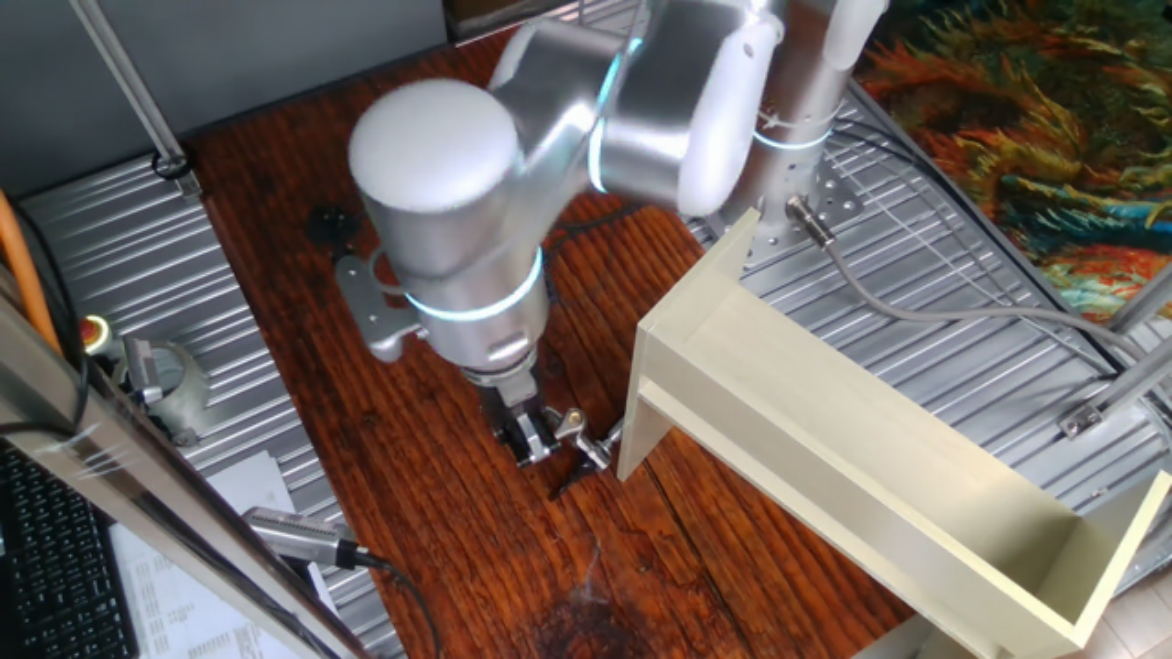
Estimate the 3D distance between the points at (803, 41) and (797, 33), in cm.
1.1
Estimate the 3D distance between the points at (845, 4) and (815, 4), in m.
0.03
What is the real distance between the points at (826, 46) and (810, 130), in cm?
14.4
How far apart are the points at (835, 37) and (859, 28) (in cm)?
2.8
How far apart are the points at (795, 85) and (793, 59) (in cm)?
3.4
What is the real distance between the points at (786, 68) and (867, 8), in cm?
12.3
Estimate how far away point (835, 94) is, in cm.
104.4
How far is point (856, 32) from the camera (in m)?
0.94
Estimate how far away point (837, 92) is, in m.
1.04
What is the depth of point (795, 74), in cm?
100.8
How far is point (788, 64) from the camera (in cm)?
100.6
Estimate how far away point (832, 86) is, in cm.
102.5
